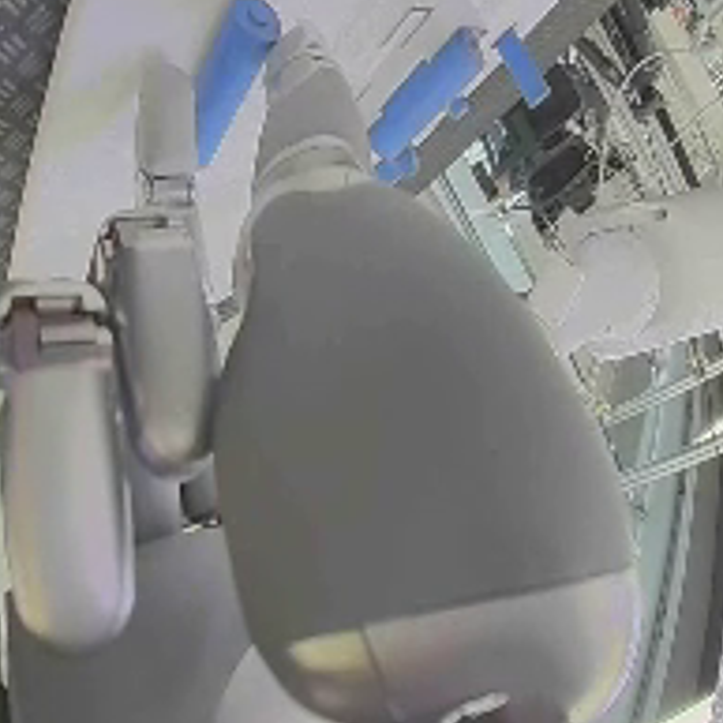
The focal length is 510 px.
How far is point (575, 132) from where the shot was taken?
1608 mm

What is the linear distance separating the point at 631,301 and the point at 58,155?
0.439 m

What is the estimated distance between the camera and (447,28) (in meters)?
0.184

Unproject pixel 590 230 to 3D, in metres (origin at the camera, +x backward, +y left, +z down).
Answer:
(-0.445, -0.215, -0.088)

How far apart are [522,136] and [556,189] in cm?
19.3

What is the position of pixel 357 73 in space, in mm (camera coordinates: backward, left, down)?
(-178, -1, -87)

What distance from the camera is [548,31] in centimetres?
43.1

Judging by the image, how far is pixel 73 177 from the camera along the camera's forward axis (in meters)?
0.131

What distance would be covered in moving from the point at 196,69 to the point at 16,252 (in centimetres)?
8.5

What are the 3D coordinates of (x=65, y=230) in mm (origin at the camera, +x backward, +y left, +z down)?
(-154, 104, -34)

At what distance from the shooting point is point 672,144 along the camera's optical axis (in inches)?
29.80

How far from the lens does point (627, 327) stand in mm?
422

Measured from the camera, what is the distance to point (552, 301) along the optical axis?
43.5 centimetres

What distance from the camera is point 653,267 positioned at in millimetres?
412

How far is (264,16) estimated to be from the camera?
116 mm

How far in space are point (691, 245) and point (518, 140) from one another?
1.455 metres
